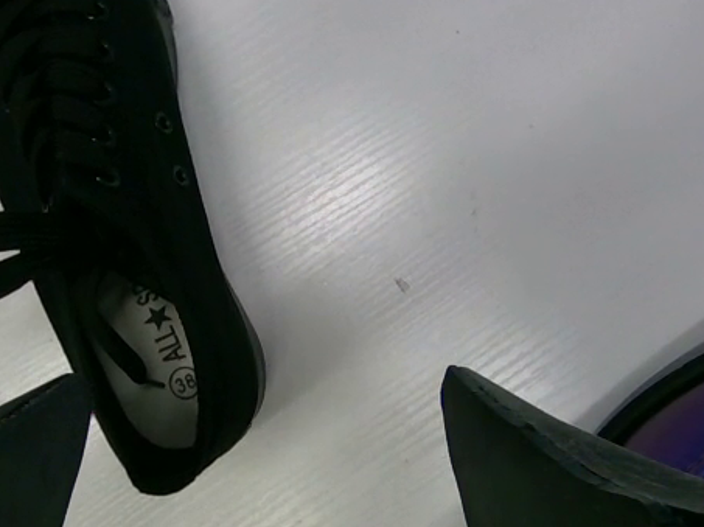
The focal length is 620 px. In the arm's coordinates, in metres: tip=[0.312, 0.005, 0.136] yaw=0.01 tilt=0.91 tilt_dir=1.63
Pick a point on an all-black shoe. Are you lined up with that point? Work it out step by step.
All-black shoe: at (53, 19)
Where the gripper would land if lowered vertically: (291, 362)
Gap right in the image ≈ -0.078 m
Gap up in the image ≈ 0.123 m
Image right, in the arm's axes = (cos(yaw), sin(yaw)) = (cos(0.01), sin(0.01)) = (1.000, 0.010)
Image up, in the arm's axes = (-sin(yaw), cos(yaw)) = (-0.010, 1.000)
Move = gap right × image right + gap up × image up = -0.078 × (1.000, 0.010) + 0.123 × (-0.010, 1.000) = (-0.079, 0.122) m
New position = tip + move = (0.312, 0.005) + (-0.079, 0.122) = (0.233, 0.127) m
Distance to move = √((-0.079)² + 0.122²) = 0.145 m
Lined up (within 0.02 m)? 0.145 ≥ 0.02, so no
